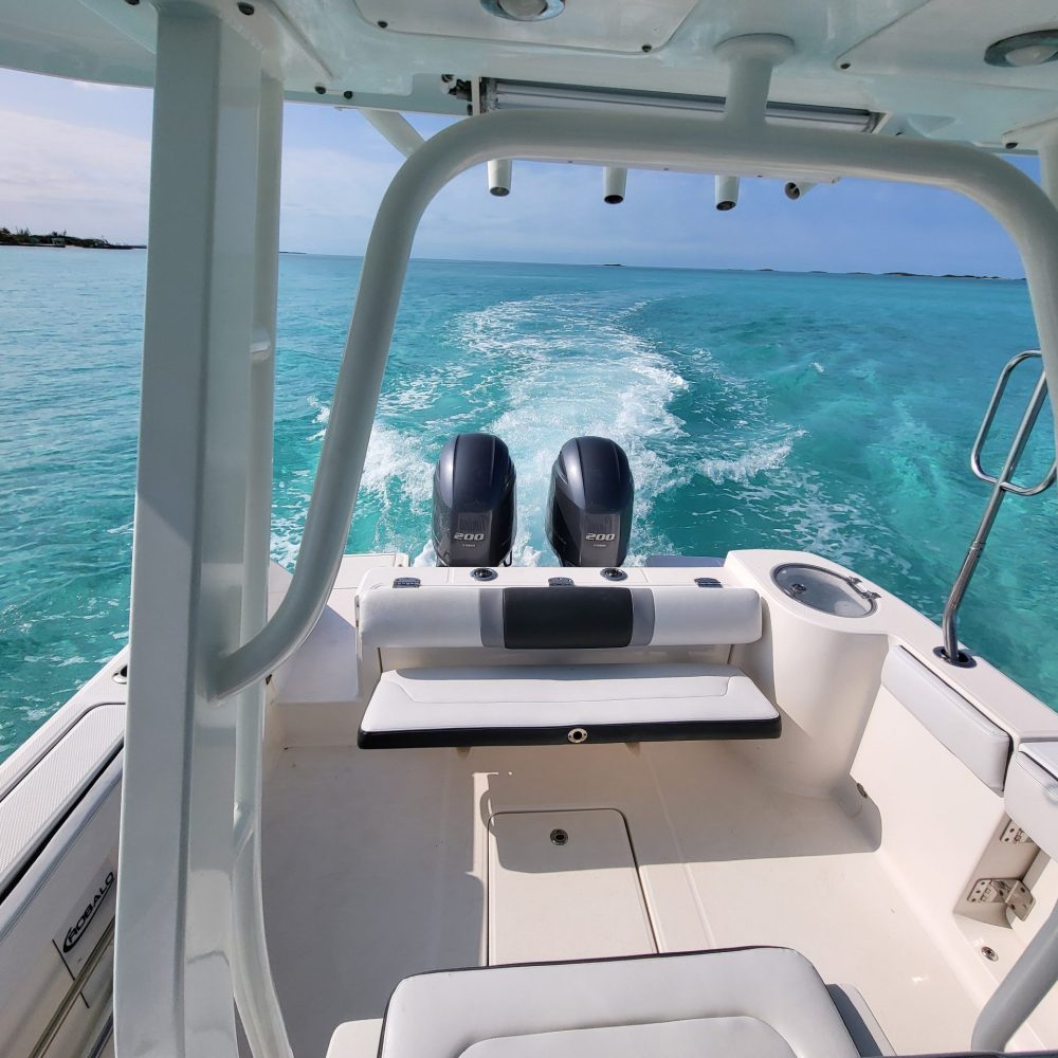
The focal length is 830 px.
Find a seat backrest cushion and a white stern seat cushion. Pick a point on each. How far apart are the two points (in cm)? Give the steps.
Seat backrest cushion: at (558, 617), depth ≈ 302.1 cm
White stern seat cushion: at (565, 705), depth ≈ 285.7 cm
Difference across the image ≈ 28.4 cm
Depth difference = 302.1 − 285.7 = 16.4 cm
Distance = √(difference across the image² + depth difference²) = √(28.4² + 16.4²) = 32.8 cm
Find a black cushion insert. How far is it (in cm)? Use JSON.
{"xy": [567, 618], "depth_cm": 302.4}
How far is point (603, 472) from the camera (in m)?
3.775
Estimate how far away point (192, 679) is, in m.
1.322
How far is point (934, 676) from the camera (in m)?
2.659
